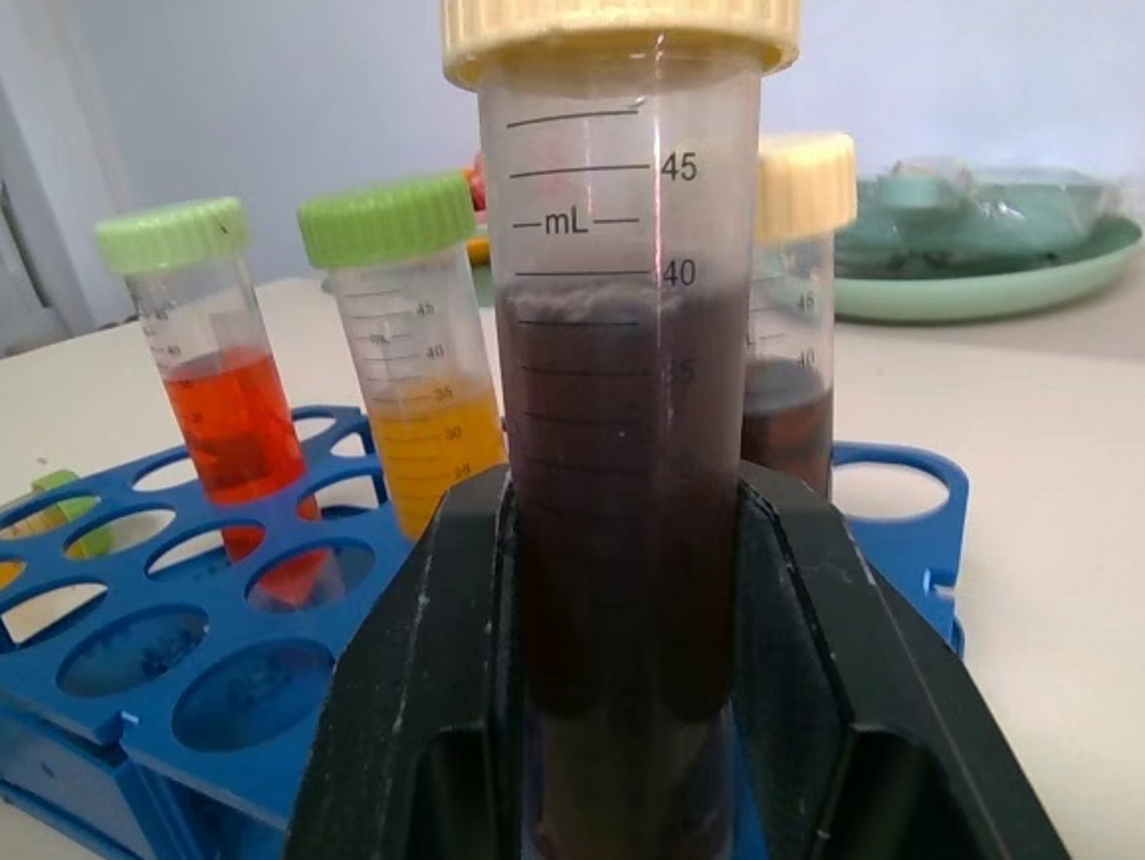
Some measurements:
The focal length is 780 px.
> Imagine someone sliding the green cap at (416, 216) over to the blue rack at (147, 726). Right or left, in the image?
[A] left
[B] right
[A]
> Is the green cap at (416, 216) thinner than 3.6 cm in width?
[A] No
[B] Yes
[B]
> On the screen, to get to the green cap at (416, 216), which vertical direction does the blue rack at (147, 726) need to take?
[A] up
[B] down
[A]
